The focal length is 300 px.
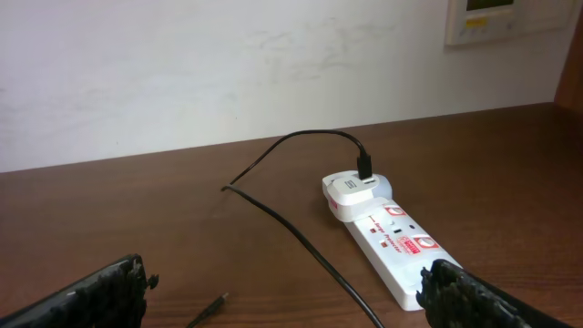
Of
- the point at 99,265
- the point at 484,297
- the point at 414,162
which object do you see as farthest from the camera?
the point at 414,162

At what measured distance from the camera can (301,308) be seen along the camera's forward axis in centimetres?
27.4

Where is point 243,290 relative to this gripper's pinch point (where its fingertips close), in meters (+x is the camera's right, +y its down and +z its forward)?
(-0.046, 0.094, 0.206)

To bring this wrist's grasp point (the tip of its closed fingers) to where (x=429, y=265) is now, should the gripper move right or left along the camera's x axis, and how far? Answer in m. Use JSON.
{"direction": "right", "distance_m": 0.127}

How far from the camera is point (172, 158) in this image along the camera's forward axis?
60.4 centimetres

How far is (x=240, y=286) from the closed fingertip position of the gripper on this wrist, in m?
0.234

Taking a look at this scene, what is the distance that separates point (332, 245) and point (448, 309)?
260 mm

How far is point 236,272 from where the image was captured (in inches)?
12.63

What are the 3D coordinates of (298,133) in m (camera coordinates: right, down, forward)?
(0.020, -0.063, 0.620)

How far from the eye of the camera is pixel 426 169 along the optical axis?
446 millimetres

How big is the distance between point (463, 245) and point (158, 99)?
1.845 ft

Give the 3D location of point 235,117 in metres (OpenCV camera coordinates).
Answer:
(-0.109, -0.095, 0.605)

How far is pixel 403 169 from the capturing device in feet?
1.489

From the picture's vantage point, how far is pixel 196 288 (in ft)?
1.015

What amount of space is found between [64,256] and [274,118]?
16.07 inches

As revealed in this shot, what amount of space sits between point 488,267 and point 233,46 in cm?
50.3

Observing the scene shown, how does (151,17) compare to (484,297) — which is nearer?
(484,297)

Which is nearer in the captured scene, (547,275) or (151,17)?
(547,275)

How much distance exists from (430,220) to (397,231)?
0.072 m

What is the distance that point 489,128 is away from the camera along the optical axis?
53.7cm

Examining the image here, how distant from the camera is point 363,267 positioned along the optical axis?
0.999 feet

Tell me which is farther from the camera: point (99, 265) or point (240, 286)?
point (99, 265)

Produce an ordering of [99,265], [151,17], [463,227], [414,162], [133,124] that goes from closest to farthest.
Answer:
[463,227] < [99,265] < [414,162] < [151,17] < [133,124]

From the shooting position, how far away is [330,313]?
265mm

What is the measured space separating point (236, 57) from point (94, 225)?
0.365 m

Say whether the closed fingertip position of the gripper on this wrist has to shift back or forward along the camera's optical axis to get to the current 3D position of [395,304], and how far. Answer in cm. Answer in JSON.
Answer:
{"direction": "forward", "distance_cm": 16.9}

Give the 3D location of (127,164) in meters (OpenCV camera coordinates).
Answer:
(-0.333, 0.002, 0.606)
